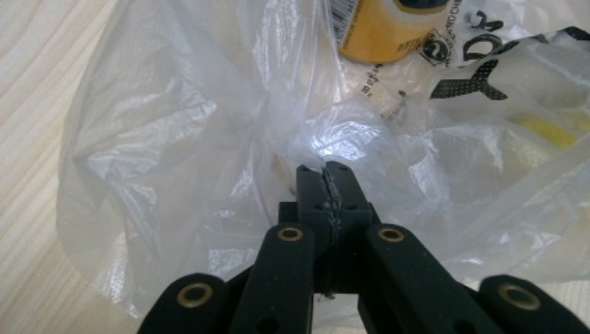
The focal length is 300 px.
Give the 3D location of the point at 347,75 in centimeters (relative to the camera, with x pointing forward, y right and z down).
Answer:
(13.1, 2.3, -4.0)

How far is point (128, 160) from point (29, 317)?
0.247ft

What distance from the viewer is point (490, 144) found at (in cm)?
10.6

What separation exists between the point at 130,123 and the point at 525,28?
172 millimetres

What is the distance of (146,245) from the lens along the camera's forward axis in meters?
0.11

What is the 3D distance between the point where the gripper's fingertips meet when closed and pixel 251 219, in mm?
29

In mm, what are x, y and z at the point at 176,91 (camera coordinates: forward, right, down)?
(136, -54, -34)

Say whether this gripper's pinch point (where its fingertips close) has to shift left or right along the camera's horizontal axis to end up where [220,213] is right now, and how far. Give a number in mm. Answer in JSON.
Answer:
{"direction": "left", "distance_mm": 39}

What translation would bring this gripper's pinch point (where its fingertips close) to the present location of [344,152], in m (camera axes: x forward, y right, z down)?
(0.001, 0.009, -0.013)

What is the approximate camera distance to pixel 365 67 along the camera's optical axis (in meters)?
0.13

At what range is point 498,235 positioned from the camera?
0.11m

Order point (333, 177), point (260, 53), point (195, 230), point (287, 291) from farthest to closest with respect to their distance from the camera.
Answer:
point (260, 53), point (195, 230), point (333, 177), point (287, 291)

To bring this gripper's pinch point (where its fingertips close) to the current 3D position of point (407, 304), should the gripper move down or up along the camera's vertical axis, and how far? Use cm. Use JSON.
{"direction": "down", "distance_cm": 1.6}

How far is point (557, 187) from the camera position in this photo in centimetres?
10.0

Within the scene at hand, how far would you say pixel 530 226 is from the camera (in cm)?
10.6

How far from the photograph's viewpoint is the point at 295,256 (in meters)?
0.06

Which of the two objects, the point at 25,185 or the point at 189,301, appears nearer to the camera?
the point at 189,301

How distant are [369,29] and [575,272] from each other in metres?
0.12

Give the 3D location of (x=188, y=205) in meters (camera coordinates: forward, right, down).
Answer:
(0.118, -0.042, 0.015)

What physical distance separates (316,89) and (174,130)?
63 mm

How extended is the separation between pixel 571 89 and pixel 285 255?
3.99 inches

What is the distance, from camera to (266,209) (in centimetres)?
11.5

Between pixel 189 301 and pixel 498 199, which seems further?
pixel 498 199

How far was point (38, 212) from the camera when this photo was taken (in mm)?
131

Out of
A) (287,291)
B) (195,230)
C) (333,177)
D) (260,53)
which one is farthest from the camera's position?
(260,53)

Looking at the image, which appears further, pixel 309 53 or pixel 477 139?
pixel 309 53

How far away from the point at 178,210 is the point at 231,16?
95mm
